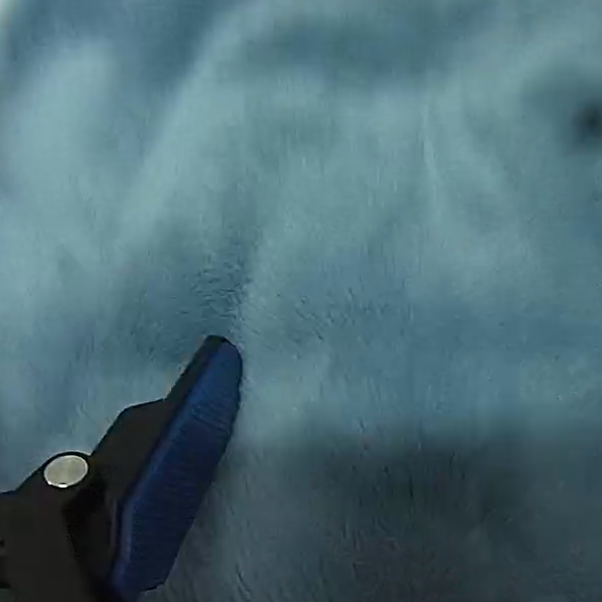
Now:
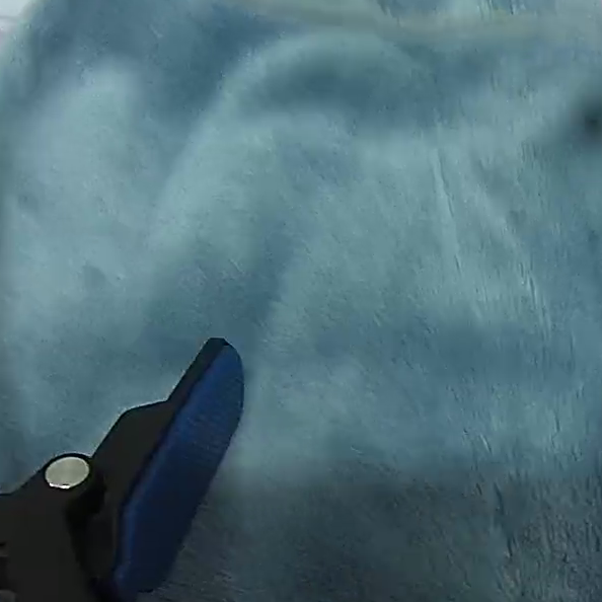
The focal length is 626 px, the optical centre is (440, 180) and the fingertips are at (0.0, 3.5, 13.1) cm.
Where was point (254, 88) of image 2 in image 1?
[229, 57]
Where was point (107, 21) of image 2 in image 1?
[81, 2]
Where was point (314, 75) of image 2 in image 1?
[289, 38]
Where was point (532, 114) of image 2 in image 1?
[529, 61]
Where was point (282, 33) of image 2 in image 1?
out of view
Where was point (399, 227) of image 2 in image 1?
[381, 194]
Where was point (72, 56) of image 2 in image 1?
[47, 39]
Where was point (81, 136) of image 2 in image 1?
[57, 119]
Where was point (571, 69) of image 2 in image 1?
[571, 11]
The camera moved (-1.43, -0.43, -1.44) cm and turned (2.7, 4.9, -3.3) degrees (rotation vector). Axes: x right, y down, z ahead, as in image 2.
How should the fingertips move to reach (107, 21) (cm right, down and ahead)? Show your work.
Same point in image 1: (81, 2)
Lens distortion: too large to triangulate
Depth: about 15.0 cm
Right of the camera: about -9.1 cm
Down from the camera: about -4.4 cm
From the fingertips = (right, down, depth) - fingertips = (-9.1, -4.4, 15.0) - (0.0, 3.5, 13.1) = (-9.1, -7.9, 1.9) cm
Would the fingertips close on that exact spot? no
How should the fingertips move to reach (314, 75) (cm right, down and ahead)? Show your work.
Same point in image 1: (289, 38)
Lens distortion: small
Corrected for the turn = (289, 38) rotated by (-2.7, -4.9, 3.3) degrees = (241, 56)
Shift in x = 241 - 314 = -73 px
Pixels from centre = 241 - 440 = -199 px
Depth = (focal length * move right - pixels from centre * move ahead) / shift = (626 * (-1.43) - (-199) * (-1.44)) / (-73) = (-895.18 - 286.56) / (-73) = -1181.74 / (-73) = 16.2 cm
Right of the camera = (x - centre x) * depth / focal length = (314 - 440) * 16.2 / 626 = -3.3 cm
Down from the camera = (y - centre y) * depth / focal length = (75 - 180) * 16.2 / 626 = -2.7 cm
From the fingertips = (right, down, depth) - fingertips = (-3.3, -2.7, 16.2) - (0.0, 3.5, 13.1) = (-3.3, -6.2, 3.1) cm
Would the fingertips close on that exact spot? no
